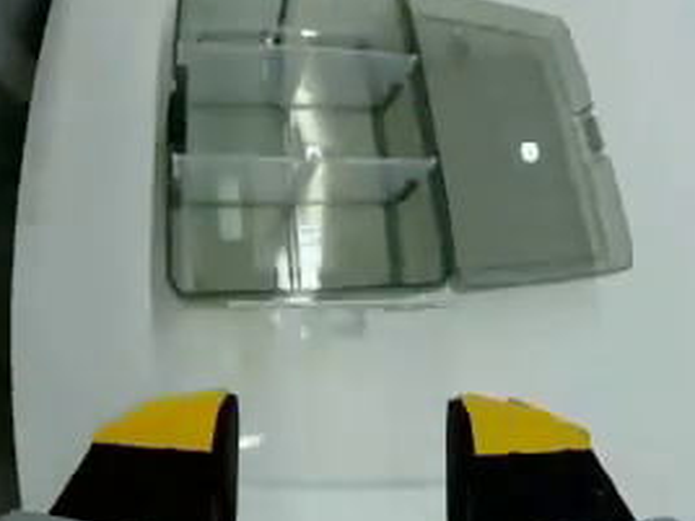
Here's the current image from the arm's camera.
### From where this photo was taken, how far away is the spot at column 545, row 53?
11.8 inches

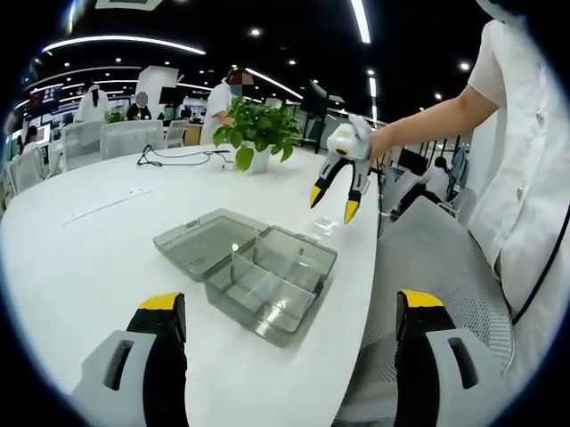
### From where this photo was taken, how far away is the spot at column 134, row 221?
11.2 inches

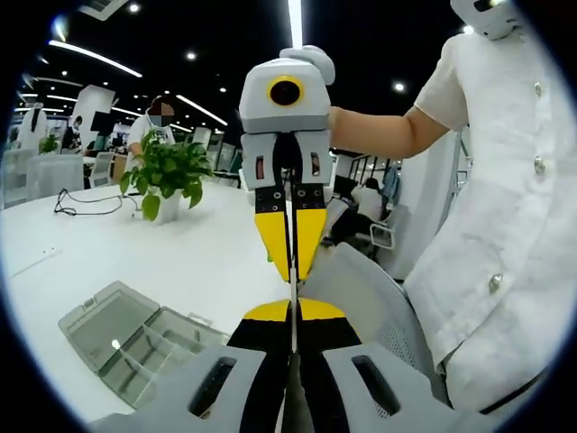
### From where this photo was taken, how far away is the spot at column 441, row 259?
5.3 inches

